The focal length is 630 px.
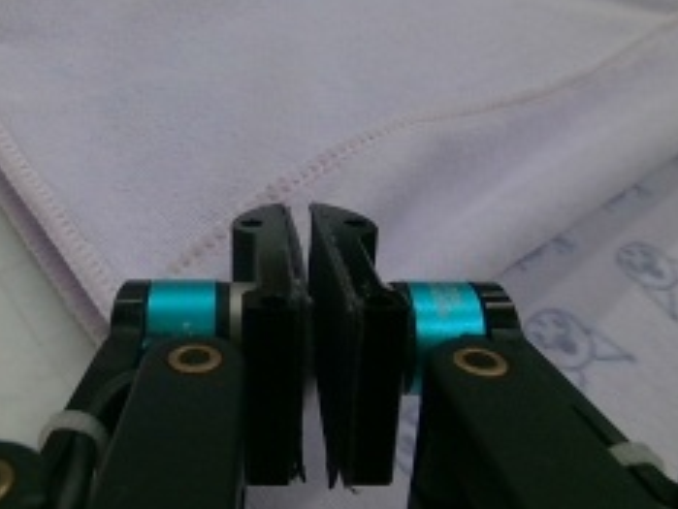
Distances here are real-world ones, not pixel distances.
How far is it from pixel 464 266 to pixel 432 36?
131 millimetres

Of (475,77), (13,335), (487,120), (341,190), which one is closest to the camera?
(13,335)

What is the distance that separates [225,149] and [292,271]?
0.10 metres

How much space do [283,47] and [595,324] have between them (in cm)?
13.5

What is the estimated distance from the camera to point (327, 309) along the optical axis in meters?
0.09

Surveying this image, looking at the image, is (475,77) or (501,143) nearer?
(501,143)

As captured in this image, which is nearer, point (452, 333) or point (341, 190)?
point (452, 333)

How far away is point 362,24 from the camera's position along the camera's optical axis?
25.2 centimetres

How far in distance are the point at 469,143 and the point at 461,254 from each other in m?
0.04

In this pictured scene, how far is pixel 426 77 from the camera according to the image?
244mm

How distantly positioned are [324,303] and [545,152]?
6.06 inches

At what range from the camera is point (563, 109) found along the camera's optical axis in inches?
9.44

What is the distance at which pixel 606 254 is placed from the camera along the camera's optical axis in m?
0.21

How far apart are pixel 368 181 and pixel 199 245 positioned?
1.88 inches

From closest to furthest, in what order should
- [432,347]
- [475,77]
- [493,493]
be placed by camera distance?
[493,493] < [432,347] < [475,77]

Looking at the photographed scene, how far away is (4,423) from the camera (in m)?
0.12

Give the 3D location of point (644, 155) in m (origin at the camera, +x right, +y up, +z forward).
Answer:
(0.104, 0.035, 0.236)

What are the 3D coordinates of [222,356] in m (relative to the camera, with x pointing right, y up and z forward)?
(-0.013, -0.011, 0.070)

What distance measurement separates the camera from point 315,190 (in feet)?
0.53

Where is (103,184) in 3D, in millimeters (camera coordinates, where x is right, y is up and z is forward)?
(-63, 19, 160)

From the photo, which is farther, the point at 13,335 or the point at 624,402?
the point at 624,402

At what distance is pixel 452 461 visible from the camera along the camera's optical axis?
0.07 metres

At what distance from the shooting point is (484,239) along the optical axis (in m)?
0.18
